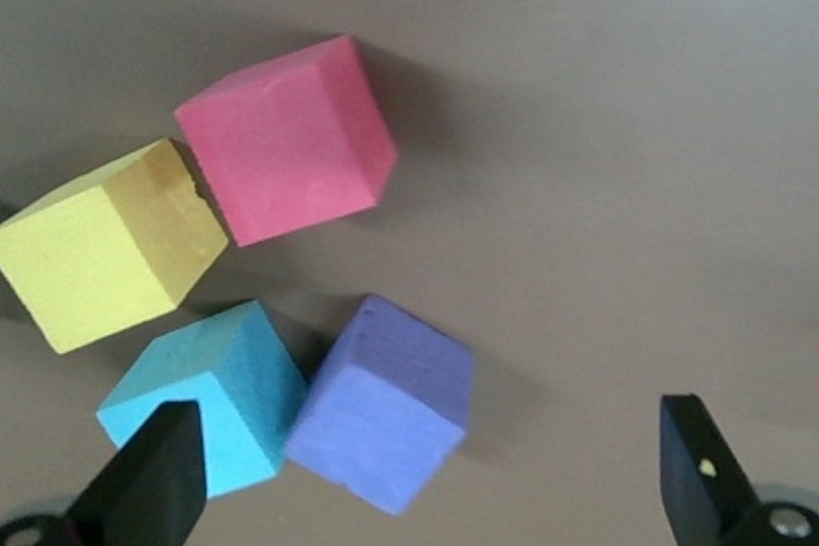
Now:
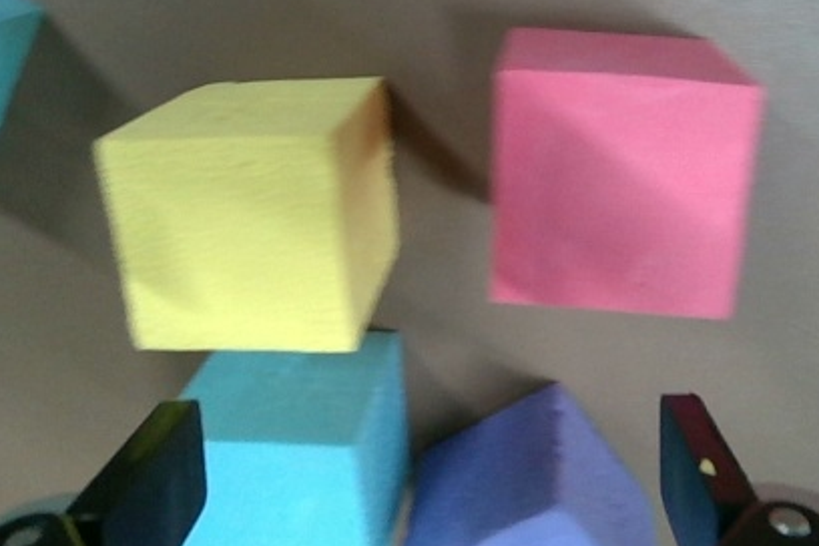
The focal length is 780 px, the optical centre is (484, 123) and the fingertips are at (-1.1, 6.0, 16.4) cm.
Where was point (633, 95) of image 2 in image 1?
[252, 96]
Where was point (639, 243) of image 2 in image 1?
[302, 179]
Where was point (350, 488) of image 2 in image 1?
[222, 397]
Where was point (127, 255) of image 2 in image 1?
[25, 300]
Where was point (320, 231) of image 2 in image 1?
[122, 242]
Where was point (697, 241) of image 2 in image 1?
[334, 165]
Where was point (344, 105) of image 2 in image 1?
[124, 164]
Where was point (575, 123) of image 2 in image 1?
[229, 125]
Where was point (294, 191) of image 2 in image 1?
[97, 224]
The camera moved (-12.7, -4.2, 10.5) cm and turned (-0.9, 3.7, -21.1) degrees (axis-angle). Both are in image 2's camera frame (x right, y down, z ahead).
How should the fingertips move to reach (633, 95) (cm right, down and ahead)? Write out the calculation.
In image 1: (252, 96)
Lens distortion: small
Corrected for the turn = (252, 96) rotated by (0.9, -3.7, 21.1) degrees = (225, -10)
Shift in x = 225 − 633 = -408 px
Pixels from centre = 225 − 484 = -259 px
Depth = (focal length × move right − pixels from centre × move ahead) ÷ shift = (780 × (-12.7) − (-259) × 10.5) ÷ (-408) = (-9906 − (-2719.5)) ÷ (-408) = -7186.5 ÷ (-408) = 17.6 cm
Right of the camera = (x − centre x) × depth ÷ focal length = (633 − 484) × 17.6 ÷ 780 = 3.4 cm
Down from the camera = (y − centre y) × depth ÷ focal length = (95 − 123) × 17.6 ÷ 780 = -0.6 cm
Offset = (right, down, depth) − fingertips = (3.4, -0.6, 17.6) − (-1.1, 6.0, 16.4) = (4.5, -6.6, 1.2) cm
Between the fingers? no
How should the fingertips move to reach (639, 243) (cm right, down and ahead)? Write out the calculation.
In image 1: (302, 179)
Lens distortion: small
Corrected for the turn = (302, 179) rotated by (0.9, -3.7, 21.1) degrees = (243, 88)
Shift in x = 243 − 639 = -396 px
Pixels from centre = 243 − 484 = -241 px
Depth = (focal length × move right − pixels from centre × move ahead) ÷ shift = (780 × (-12.7) − (-241) × 10.5) ÷ (-396) = (-9906 − (-2530.5)) ÷ (-396) = -7375.5 ÷ (-396) = 18.6 cm
Right of the camera = (x − centre x) × depth ÷ focal length = (639 − 484) × 18.6 ÷ 780 = 3.7 cm
Down from the camera = (y − centre y) × depth ÷ focal length = (243 − 123) × 18.6 ÷ 780 = 2.9 cm
Offset = (right, down, depth) − fingertips = (3.7, 2.9, 18.6) − (-1.1, 6.0, 16.4) = (4.8, -3.1, 2.2) cm
Between the fingers? no
